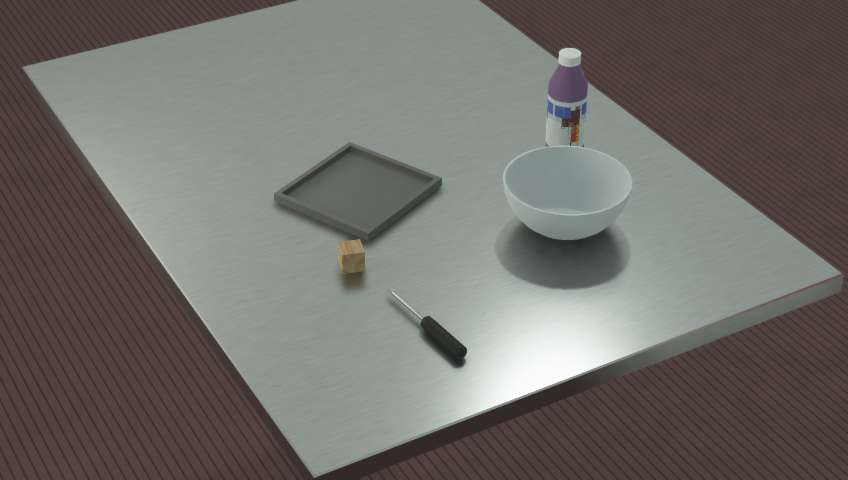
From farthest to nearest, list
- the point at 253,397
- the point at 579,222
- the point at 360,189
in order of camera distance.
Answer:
the point at 360,189
the point at 579,222
the point at 253,397

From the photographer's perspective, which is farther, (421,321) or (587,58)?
(587,58)

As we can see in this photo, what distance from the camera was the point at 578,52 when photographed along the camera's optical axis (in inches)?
80.23

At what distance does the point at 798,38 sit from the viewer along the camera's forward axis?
416.8 centimetres

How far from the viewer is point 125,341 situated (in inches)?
121.45

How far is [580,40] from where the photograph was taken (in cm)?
416.1

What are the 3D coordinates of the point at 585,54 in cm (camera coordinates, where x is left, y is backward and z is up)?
(-43.8, -409.4, 50.4)

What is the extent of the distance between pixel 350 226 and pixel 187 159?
29.8cm

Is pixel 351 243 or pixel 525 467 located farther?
pixel 525 467

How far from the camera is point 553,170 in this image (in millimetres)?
2011

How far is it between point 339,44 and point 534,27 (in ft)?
6.279

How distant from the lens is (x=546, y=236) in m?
1.935

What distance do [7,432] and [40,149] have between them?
1.033 m

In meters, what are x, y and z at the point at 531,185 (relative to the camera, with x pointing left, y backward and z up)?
(-0.143, -2.001, 0.072)

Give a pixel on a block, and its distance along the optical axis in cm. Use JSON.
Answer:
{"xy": [351, 256], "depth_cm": 187.2}

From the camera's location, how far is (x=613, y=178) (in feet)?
6.495

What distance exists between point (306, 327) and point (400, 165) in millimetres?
359

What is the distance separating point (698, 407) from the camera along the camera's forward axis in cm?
291.5

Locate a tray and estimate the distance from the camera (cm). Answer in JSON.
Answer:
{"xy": [358, 190], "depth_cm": 203.5}
